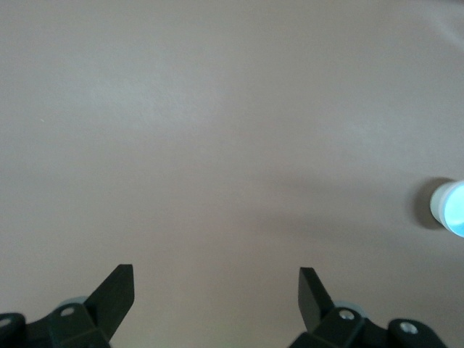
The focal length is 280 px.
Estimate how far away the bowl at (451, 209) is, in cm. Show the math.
Actual size ≈ 9.9 cm
Edge pixels: (446, 183), (446, 229)
Size in pixels = 229 − 183 = 46 px
Distance from the camera = focal length × actual size ÷ size in pixels = 280 × 9.9 ÷ 46 = 60.3 cm
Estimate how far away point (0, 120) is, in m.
0.588
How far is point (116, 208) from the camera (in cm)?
61.5
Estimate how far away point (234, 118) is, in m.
0.593
